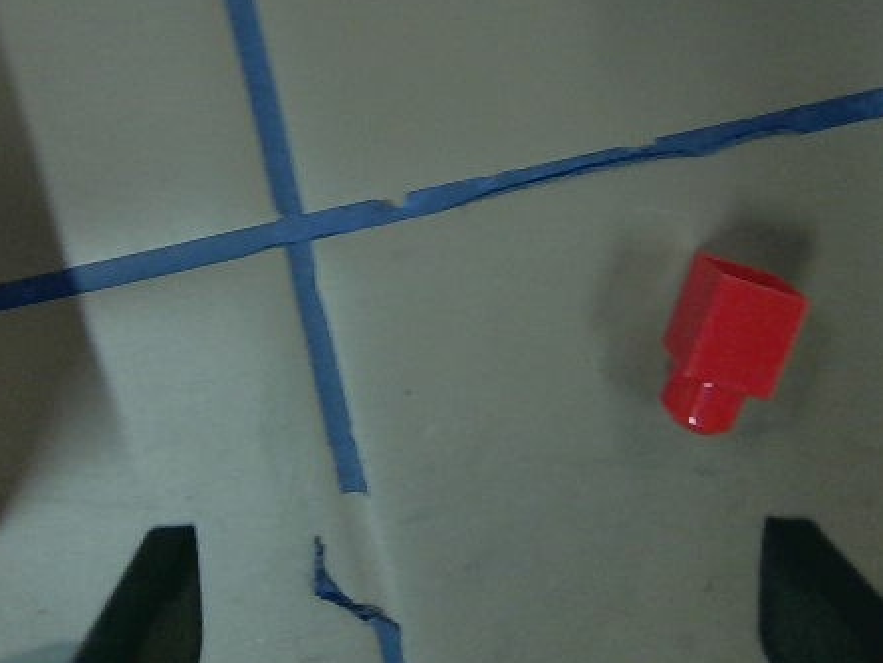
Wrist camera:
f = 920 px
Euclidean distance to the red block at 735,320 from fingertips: 6.7 inches
